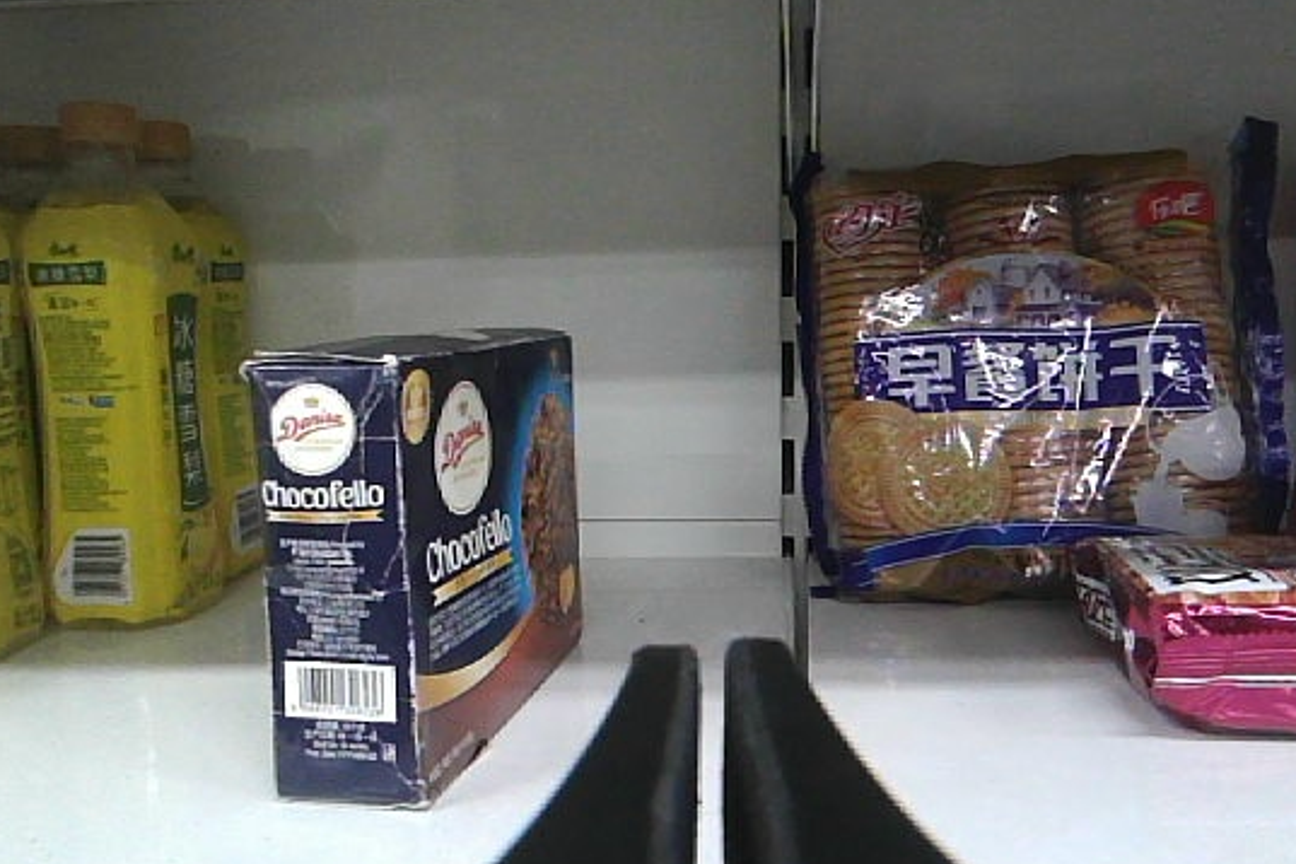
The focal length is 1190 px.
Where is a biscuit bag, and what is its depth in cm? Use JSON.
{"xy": [1024, 384], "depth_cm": 48.3}
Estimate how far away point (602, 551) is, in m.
0.610
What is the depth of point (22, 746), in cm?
37.4
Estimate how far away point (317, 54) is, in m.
0.583
